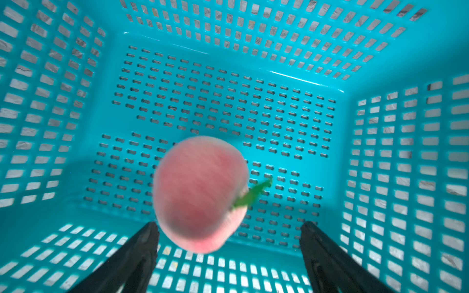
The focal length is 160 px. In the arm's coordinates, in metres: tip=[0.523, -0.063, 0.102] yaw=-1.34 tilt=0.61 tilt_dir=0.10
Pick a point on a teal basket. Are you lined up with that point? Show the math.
Teal basket: pixel (331, 86)
Spot straight below the gripper: (224, 199)
Error right in the picture ≈ 0.127 m
Error up in the picture ≈ 0.120 m
Picture right, in the arm's axes = (cos(yaw), sin(yaw)) = (cos(-1.34), sin(-1.34)) = (0.229, -0.973)
Picture up, in the arm's axes = (-sin(yaw), cos(yaw)) = (0.973, 0.229)
Move = error right × picture right + error up × picture up = 0.127 × (0.229, -0.973) + 0.120 × (0.973, 0.229) = (0.146, -0.096) m
Goal = tip + move = (0.523, -0.063) + (0.146, -0.096) = (0.669, -0.159) m
Distance to move = √(0.146² + (-0.096)²) = 0.175 m
Lined up (within 0.02 m)? 0.175 ≥ 0.02, so no
